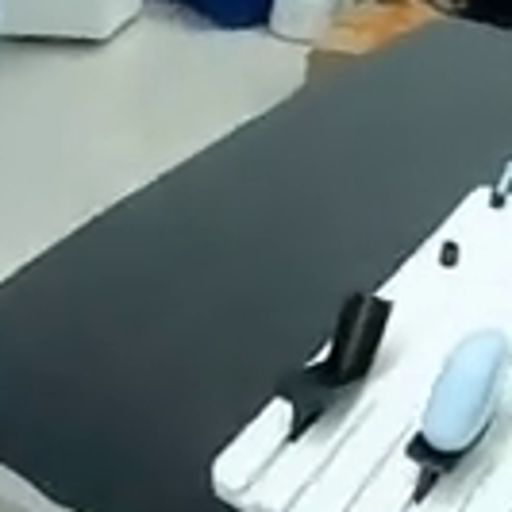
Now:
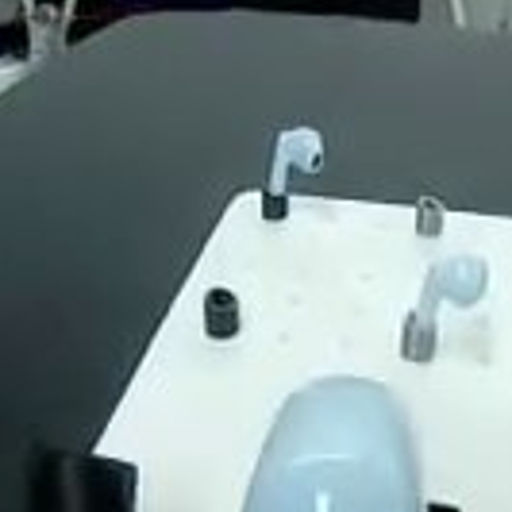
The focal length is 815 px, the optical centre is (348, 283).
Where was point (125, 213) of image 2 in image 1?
[409, 180]
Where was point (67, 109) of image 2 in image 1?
[371, 99]
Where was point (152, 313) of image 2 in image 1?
[409, 245]
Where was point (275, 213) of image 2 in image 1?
[496, 204]
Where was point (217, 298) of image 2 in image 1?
[449, 246]
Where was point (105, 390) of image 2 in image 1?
[378, 277]
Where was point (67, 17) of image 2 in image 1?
out of view
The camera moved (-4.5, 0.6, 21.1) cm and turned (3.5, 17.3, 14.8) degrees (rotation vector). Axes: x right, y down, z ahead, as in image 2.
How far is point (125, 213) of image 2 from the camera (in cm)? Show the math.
In image 1: (409, 180)
Lens distortion: too large to triangulate
Estimated depth ≈ 33.3 cm
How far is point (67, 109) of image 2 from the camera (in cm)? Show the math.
In image 1: (371, 99)
Lens distortion: too large to triangulate
Estimated depth ≈ 44.7 cm
